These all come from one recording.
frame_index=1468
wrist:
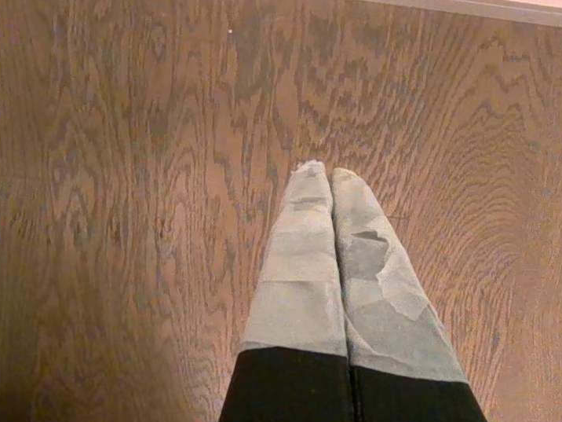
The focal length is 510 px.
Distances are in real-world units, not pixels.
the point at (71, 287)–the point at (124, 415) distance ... 154 mm.
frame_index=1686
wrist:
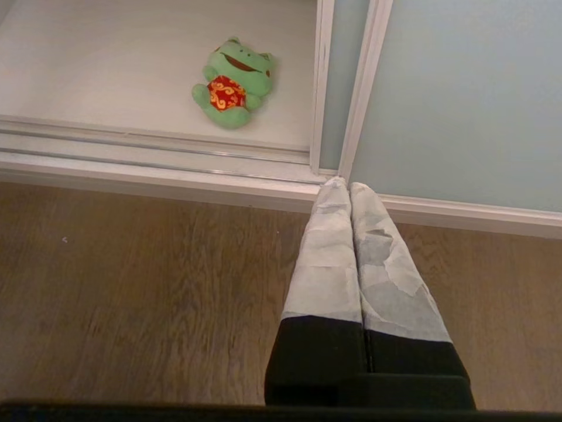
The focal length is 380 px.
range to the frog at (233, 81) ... 715 mm.
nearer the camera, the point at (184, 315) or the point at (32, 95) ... The point at (184, 315).
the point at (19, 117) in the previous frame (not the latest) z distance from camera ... 516 mm.
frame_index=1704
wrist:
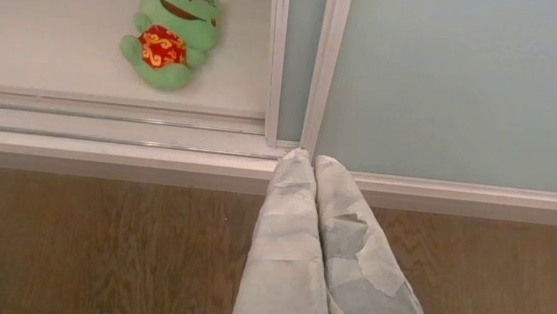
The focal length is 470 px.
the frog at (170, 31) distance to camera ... 720 mm.
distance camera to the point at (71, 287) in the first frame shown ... 541 mm.
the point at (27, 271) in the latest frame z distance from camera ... 672 mm.
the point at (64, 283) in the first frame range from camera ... 540 mm.
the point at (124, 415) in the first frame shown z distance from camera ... 561 mm.
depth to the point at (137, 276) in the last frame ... 680 mm.
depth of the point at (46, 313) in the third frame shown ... 645 mm.
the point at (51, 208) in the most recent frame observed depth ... 721 mm.
